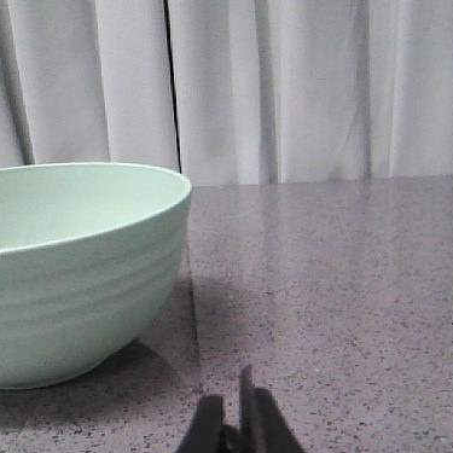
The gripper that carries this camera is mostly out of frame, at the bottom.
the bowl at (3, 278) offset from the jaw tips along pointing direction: 13.3 centimeters
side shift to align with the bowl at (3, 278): left: 9.6 centimeters
